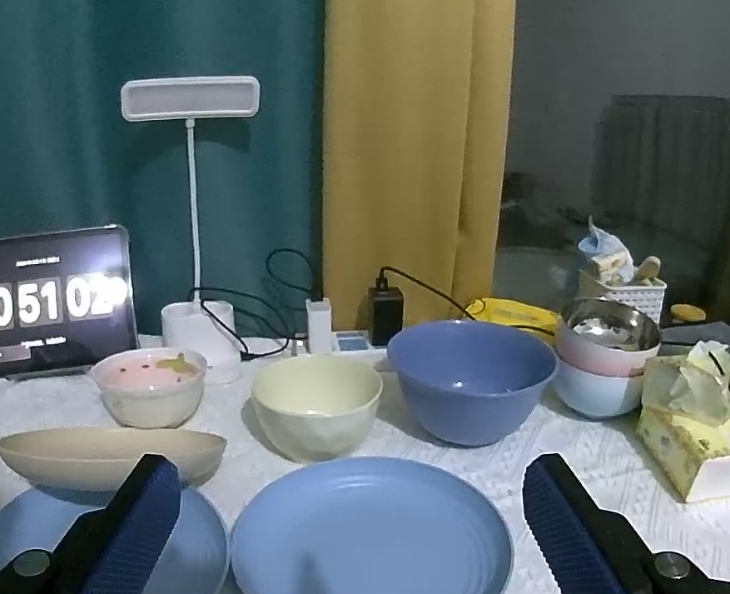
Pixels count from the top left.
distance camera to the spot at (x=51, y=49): 53 cm.
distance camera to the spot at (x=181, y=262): 63 cm.
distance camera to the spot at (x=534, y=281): 95 cm.
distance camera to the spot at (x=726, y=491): 35 cm.
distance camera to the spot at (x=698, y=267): 118 cm.
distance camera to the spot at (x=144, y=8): 52 cm.
